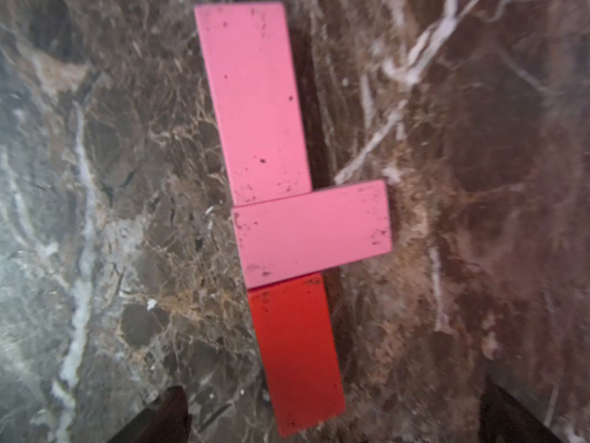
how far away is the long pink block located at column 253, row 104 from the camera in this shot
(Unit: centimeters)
11.0cm
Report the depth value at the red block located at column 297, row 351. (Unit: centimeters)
12.6cm
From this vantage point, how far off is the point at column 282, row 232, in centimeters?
11.9cm
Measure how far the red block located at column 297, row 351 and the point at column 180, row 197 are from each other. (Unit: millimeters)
73mm
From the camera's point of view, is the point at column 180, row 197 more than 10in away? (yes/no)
no
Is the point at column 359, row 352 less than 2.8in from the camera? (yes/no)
no
